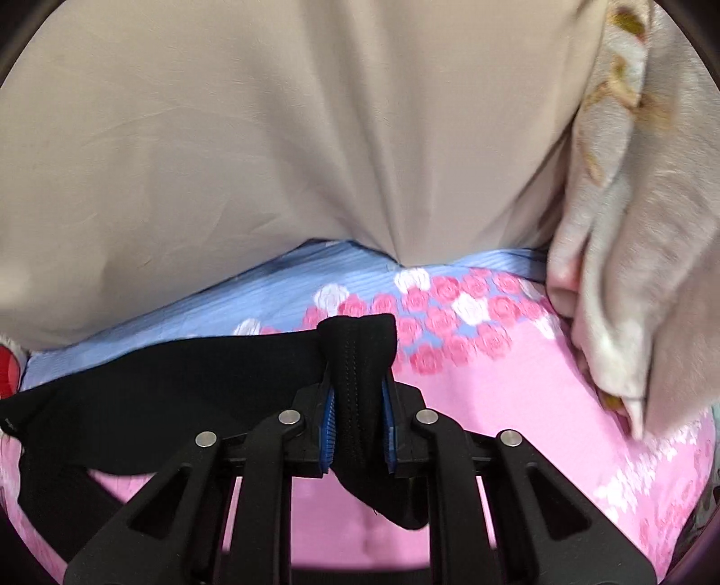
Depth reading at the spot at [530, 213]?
10.3 inches.
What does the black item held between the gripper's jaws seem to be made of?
The black item seems to be made of fabric.
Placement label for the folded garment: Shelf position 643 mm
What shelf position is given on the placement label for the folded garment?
643 mm
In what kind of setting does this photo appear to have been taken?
The photo appears to have been taken on a bed or a similar soft surface covered with a printed sheet.
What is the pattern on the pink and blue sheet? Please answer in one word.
Floral
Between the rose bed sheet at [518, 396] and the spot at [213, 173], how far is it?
12.4 inches.
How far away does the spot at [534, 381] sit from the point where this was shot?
8.2 inches.
